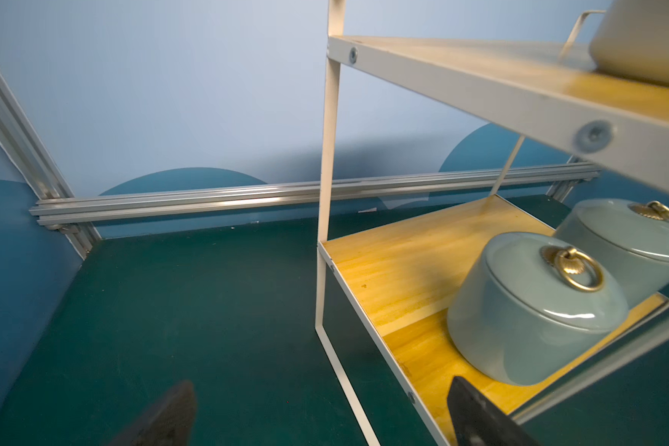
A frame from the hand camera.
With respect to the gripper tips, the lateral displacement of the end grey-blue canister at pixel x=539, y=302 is 12.1 centimetres right.
